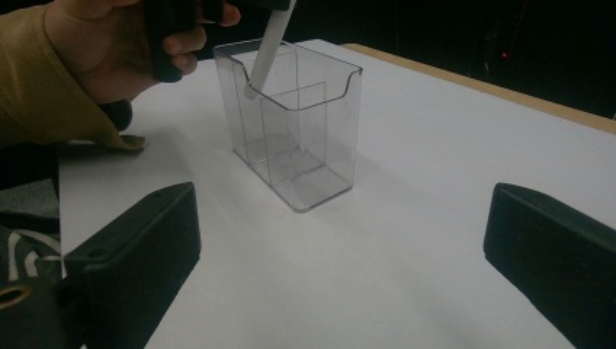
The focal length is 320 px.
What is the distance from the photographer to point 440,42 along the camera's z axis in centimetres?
195.5

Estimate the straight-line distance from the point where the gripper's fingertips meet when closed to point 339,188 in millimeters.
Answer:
151

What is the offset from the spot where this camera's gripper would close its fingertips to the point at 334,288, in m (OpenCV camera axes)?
(0.008, 0.063, 0.081)

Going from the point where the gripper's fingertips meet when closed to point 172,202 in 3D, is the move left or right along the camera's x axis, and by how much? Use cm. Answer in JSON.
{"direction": "left", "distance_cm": 4.1}

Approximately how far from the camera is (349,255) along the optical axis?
0.703 ft

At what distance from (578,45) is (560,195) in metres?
1.97

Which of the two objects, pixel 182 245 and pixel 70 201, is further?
pixel 70 201

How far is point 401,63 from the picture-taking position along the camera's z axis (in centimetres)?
62.4

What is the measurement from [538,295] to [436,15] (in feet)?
7.06

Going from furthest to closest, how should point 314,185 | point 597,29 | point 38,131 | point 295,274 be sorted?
point 597,29, point 38,131, point 314,185, point 295,274

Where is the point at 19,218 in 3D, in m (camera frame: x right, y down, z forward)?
(-0.261, 0.041, 0.285)

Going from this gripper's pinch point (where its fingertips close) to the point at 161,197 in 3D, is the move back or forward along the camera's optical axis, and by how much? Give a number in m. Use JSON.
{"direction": "back", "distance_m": 0.034}

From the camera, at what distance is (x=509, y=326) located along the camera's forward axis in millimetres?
173

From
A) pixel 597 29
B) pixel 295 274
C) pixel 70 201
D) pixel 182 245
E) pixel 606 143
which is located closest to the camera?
pixel 182 245

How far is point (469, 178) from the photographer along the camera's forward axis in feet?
0.94

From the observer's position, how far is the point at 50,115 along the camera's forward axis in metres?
0.28

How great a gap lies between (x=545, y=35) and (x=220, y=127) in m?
2.21

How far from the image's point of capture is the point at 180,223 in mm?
77

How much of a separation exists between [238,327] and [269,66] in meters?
0.18

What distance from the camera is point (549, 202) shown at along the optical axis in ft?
0.25

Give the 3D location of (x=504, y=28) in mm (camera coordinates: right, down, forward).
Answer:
(1278, -944, 2029)

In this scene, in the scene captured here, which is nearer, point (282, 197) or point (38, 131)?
point (282, 197)

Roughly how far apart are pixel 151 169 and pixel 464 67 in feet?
7.48

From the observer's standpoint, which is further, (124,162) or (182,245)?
(124,162)

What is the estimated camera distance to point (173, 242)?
0.242ft

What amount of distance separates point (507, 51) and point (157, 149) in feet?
8.00

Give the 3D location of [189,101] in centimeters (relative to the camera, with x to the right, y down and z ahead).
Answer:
(-16.4, -10.1, 43.7)
